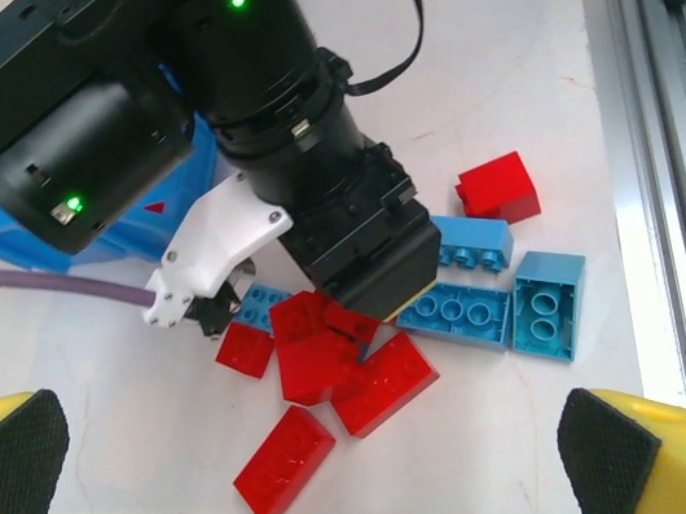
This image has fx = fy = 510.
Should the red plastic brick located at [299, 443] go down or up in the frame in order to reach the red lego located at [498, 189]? Up.
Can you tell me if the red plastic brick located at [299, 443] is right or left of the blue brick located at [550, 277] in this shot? Left.
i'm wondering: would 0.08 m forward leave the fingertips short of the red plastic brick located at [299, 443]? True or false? True.
